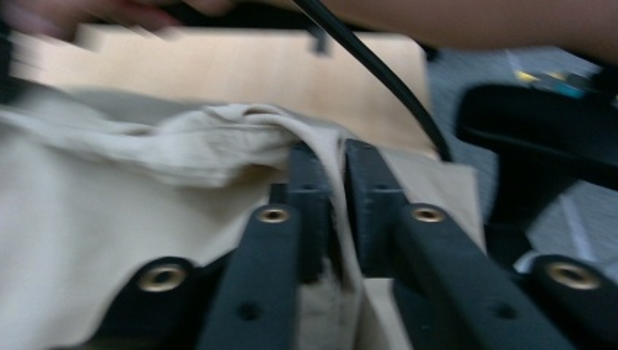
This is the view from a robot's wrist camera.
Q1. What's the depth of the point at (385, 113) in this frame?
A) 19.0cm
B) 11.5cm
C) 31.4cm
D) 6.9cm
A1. C)

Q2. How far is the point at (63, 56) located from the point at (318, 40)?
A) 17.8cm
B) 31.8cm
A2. B)

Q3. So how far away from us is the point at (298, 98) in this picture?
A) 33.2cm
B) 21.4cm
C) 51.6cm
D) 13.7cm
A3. A)

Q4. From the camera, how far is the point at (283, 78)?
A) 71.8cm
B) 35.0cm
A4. B)

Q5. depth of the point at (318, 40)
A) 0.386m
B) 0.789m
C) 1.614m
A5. A)

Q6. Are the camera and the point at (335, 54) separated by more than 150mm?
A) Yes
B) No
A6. A)

